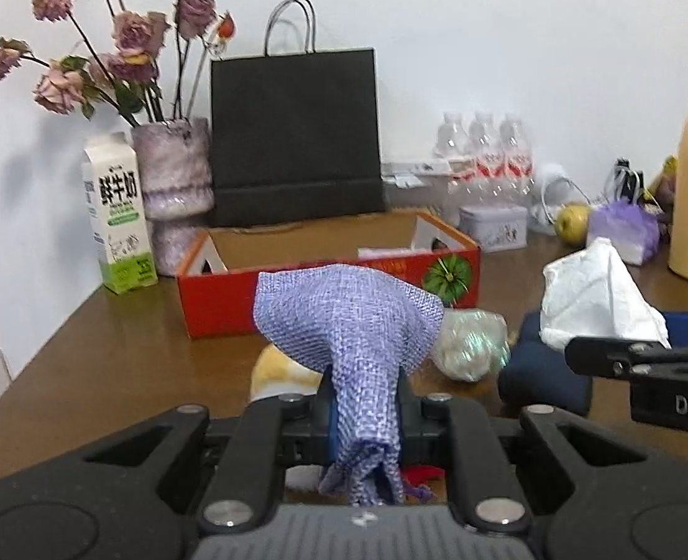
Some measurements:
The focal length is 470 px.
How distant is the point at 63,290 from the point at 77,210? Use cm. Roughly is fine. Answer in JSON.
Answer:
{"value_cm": 16}
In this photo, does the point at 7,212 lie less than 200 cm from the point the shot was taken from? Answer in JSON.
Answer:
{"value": true}
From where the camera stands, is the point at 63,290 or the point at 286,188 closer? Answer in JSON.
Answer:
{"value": "point at 286,188"}
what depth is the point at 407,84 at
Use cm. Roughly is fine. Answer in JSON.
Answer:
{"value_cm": 76}
